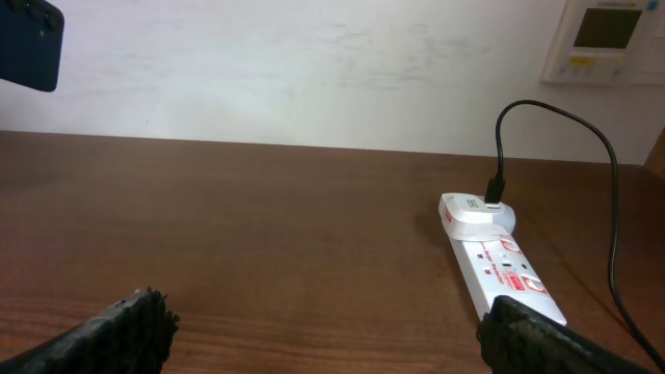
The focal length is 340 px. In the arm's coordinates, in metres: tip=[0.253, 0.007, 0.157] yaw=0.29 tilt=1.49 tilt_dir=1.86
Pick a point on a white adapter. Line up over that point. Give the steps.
White adapter: pixel (500, 274)
Where the gripper would land: below the image
Gap right in the image ≈ 0.162 m
Gap up in the image ≈ 0.168 m
Image right, in the arm's axes = (cos(yaw), sin(yaw)) = (cos(0.29), sin(0.29)) = (0.958, 0.286)
Image up, in the arm's axes = (-sin(yaw), cos(yaw)) = (-0.286, 0.958)
Move = gap right * image right + gap up * image up = 0.162 * (0.958, 0.286) + 0.168 * (-0.286, 0.958) = (0.107, 0.207) m
Target = tip + move = (0.253, 0.007) + (0.107, 0.207) = (0.360, 0.214) m
Length of the move = sqrt(0.107^2 + 0.207^2) = 0.233 m
Lined up before the move (within 0.02 m)? 0.233 >= 0.02, so no
